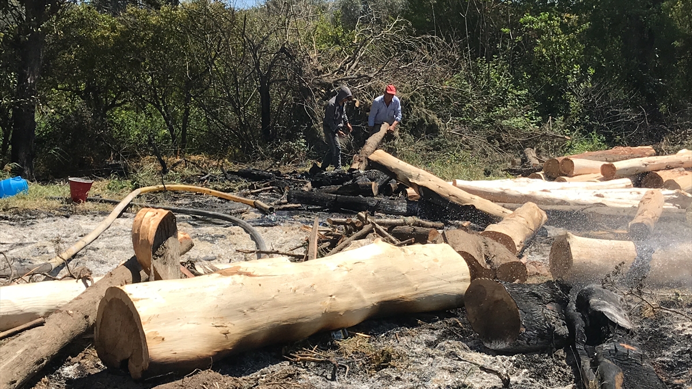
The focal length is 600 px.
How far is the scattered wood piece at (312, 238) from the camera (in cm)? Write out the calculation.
Opposite edges: (317, 216), (310, 260)
Real size ~ 37.9 cm
Apparent size = sqrt((317 - 310)**2 + (260 - 216)**2) = 45 px
Depth = focal length * real size / apparent size = 600 * 37.9 / 45 = 505.3 cm
